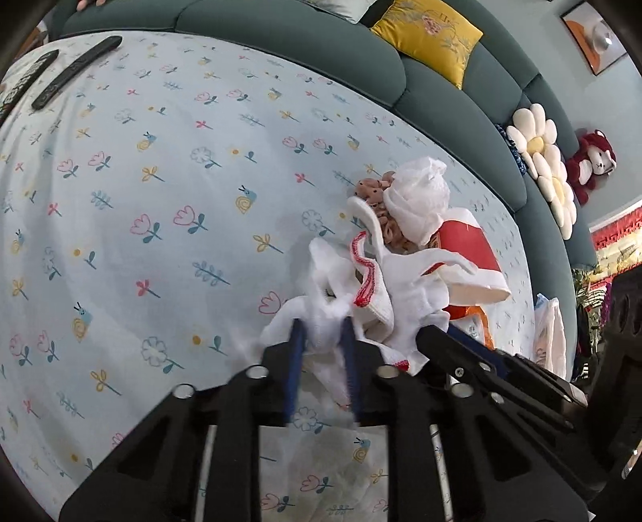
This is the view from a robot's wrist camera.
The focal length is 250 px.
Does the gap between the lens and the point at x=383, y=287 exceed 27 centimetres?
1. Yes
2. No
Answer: 2
